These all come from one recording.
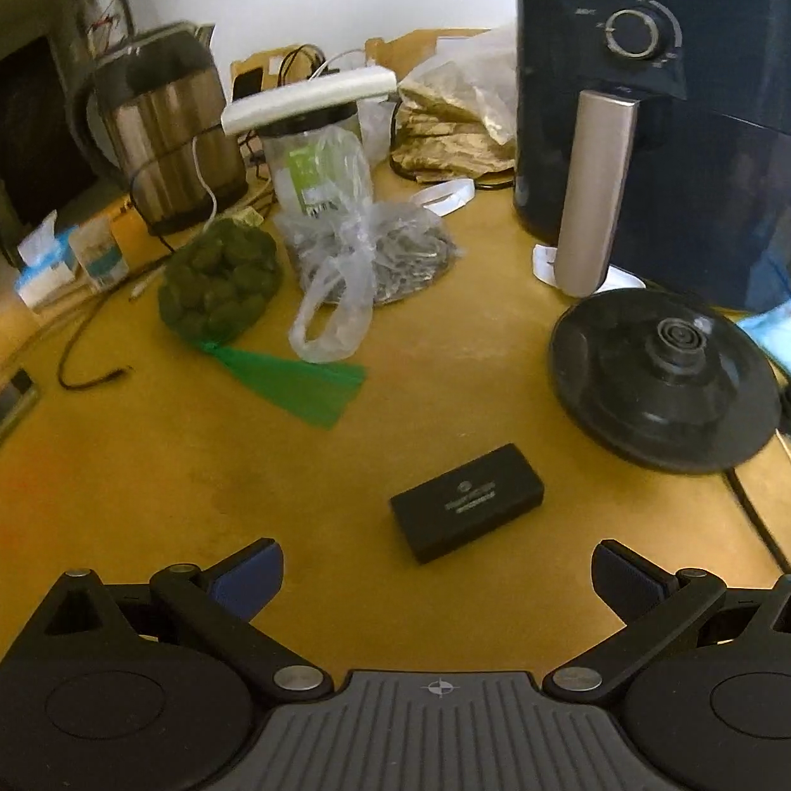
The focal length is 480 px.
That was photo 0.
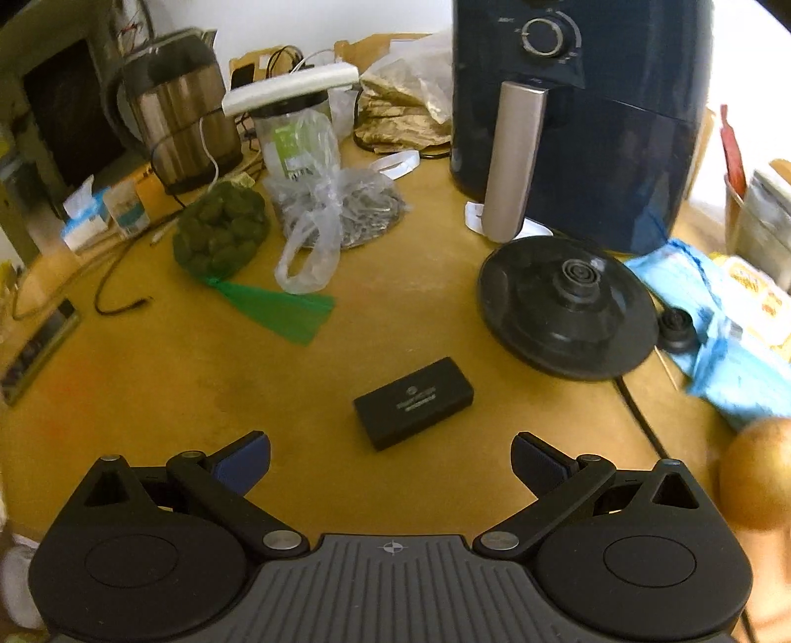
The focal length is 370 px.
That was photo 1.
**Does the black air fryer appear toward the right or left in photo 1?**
Right

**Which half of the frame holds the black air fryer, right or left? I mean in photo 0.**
Right

